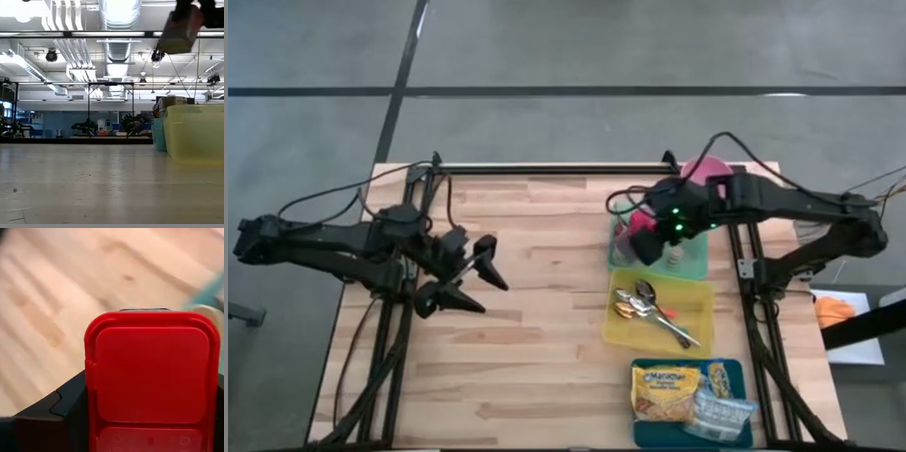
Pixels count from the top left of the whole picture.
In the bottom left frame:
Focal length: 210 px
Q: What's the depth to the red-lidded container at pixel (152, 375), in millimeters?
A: ~71 millimeters
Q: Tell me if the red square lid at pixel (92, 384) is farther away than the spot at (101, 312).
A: Nope
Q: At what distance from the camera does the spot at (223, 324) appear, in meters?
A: ~0.217 meters
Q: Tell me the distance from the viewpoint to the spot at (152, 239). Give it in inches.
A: ~15.0 inches
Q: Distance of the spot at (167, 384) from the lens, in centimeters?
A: ~7.1 centimeters
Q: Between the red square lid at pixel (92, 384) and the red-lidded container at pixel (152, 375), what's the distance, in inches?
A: ~0.9 inches
